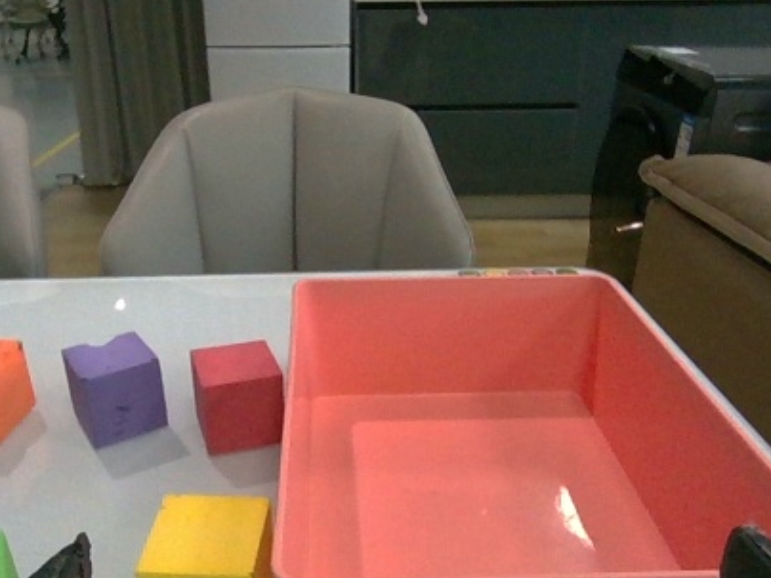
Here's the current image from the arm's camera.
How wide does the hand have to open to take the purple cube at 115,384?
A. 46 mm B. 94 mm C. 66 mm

C

